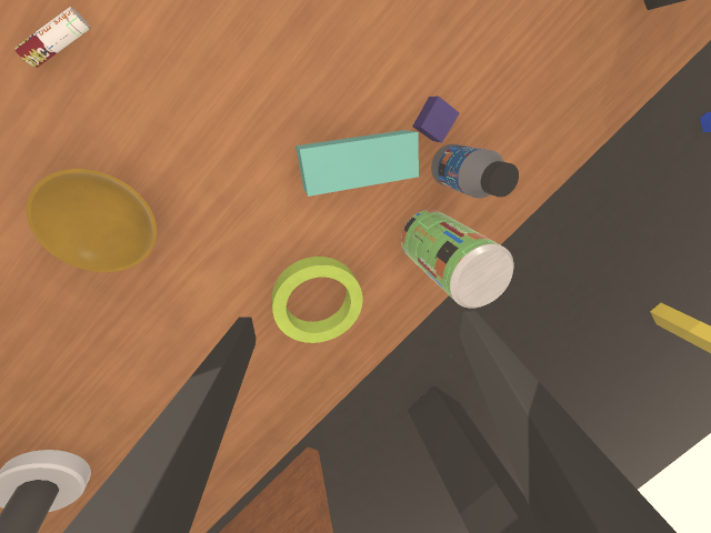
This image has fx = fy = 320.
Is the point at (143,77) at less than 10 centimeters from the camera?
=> No.
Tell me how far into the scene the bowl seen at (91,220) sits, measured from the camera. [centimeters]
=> Approximately 29.0 centimeters.
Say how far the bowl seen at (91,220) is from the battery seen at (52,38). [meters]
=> Approximately 0.138 meters.
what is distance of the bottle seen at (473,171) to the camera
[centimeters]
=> Approximately 29.6 centimeters.
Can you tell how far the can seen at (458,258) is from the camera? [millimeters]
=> Approximately 283 millimeters.
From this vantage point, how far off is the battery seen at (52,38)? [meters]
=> Approximately 0.227 meters.
